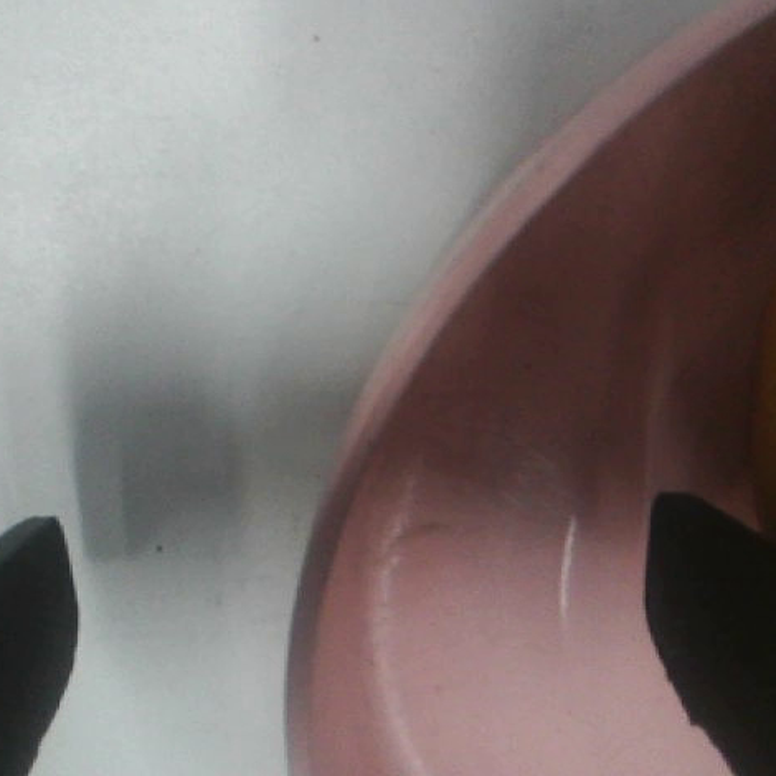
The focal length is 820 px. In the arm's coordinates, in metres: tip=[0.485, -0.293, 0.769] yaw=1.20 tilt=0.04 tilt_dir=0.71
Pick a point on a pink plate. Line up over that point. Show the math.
Pink plate: at (565, 380)
Where the gripper would land: (344, 523)
Offset right in the image ≈ 0.033 m
Offset up in the image ≈ 0.023 m
Image right, in the arm's axes = (cos(yaw), sin(yaw)) = (cos(1.20), sin(1.20)) = (0.362, 0.932)
Image up, in the arm's axes = (-sin(yaw), cos(yaw)) = (-0.932, 0.362)
Move = offset right × image right + offset up × image up = 0.033 × (0.362, 0.932) + 0.023 × (-0.932, 0.362) = (-0.009, 0.039) m
New position = tip + move = (0.485, -0.293) + (-0.009, 0.039) = (0.476, -0.254) m
Length of the move = √((-0.009)² + 0.039²) = 0.040 m
Already lined up (within 0.02 m)? 0.040 ≥ 0.02, so no
